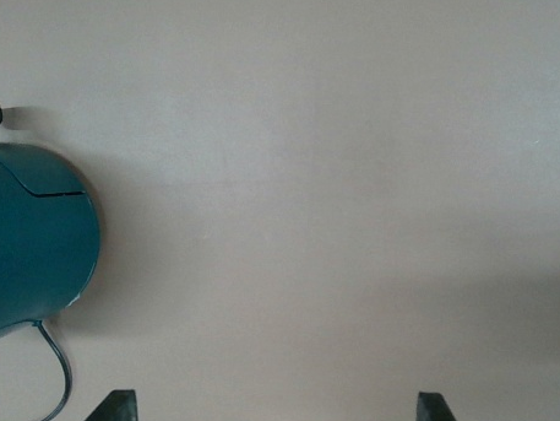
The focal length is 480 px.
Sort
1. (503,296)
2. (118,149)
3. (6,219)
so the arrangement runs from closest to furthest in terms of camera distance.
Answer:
(6,219) < (503,296) < (118,149)

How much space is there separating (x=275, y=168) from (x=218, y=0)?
0.706ft

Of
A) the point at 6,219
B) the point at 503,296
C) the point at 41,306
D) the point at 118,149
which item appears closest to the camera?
the point at 6,219

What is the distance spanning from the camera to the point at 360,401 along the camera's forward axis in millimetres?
614

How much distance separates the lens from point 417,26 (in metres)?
0.58

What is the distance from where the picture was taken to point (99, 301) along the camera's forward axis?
2.114 feet

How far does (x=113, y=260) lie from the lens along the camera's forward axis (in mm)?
639

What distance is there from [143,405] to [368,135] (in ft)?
1.55

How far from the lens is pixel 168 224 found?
627 mm

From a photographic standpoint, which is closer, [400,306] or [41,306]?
[41,306]

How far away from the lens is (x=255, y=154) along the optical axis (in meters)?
0.61

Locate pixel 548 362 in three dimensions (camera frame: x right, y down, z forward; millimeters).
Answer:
(349, 197, 583)

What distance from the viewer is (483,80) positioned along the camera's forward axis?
573 mm

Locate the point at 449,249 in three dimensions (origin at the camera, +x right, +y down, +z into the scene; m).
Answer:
(0.215, 0.050, 0.589)

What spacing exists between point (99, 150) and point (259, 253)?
0.803 feet

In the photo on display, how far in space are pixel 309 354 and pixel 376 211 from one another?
0.21m

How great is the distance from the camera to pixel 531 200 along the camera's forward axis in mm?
574

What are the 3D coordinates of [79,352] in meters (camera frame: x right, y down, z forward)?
(-0.275, 0.196, 0.653)

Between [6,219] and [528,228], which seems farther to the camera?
[528,228]

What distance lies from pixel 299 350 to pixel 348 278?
117mm

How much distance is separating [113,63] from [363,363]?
0.50m

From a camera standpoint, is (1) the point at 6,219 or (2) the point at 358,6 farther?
(2) the point at 358,6

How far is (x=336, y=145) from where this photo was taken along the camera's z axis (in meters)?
0.60
